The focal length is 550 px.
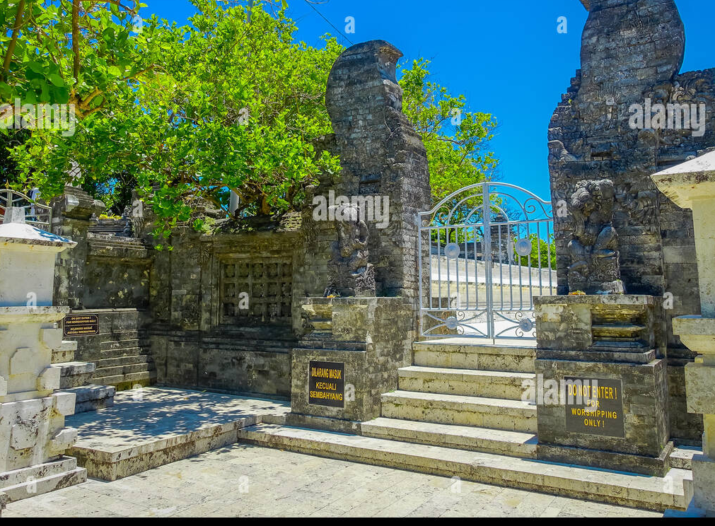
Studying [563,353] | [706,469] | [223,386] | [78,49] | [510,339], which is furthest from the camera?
[223,386]

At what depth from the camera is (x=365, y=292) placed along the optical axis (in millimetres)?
8408

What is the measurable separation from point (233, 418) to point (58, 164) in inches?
202

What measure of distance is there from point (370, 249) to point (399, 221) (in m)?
0.67

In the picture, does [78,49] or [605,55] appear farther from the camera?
[605,55]

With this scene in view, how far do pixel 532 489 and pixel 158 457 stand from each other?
4.31 metres

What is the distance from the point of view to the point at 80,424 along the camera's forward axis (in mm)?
7703

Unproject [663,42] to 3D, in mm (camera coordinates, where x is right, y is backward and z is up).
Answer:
(3799, -6746, 2745)

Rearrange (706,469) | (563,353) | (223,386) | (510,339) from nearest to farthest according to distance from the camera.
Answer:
(706,469) → (563,353) → (510,339) → (223,386)

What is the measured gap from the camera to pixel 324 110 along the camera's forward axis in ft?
46.9

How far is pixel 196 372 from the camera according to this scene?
36.2 feet

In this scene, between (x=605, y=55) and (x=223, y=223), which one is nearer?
(x=605, y=55)

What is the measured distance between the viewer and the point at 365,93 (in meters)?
9.17

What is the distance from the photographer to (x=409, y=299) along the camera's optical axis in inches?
347

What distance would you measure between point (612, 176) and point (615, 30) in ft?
6.36

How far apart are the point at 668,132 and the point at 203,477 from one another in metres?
6.89

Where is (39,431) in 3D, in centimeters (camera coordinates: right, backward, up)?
(-330, -570, -175)

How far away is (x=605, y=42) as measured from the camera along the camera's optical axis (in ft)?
23.2

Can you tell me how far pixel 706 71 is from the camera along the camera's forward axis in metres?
6.62

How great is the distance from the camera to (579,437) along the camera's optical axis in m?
5.96

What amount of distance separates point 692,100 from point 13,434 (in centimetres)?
842

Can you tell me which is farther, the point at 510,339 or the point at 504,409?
the point at 510,339
